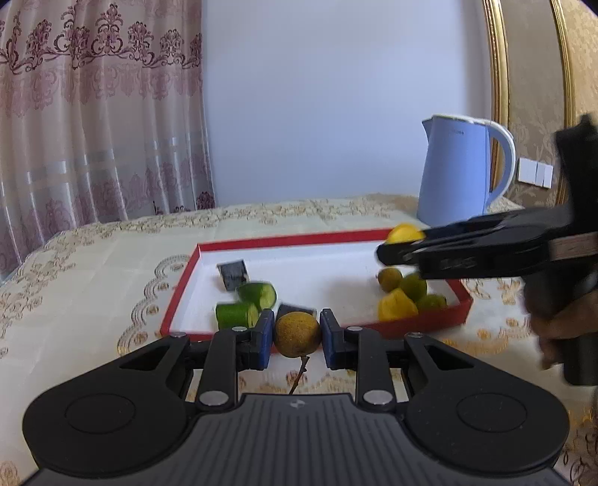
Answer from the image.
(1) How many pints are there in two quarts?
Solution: There are four pints in two quarts.
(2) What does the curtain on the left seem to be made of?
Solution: It seems to be made of a thin, partly sheer fabric.
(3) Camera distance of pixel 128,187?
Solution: About 852 mm.
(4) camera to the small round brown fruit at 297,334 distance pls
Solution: About 128 mm.
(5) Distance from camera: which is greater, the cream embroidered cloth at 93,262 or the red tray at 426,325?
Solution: The cream embroidered cloth.
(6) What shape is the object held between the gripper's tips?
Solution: Round, like a ball
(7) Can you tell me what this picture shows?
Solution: A black gripper with blue tips holds a small round object above a cloth-covered table, with a shallow box of assorted items, a pitcher and another handheld device nearby.
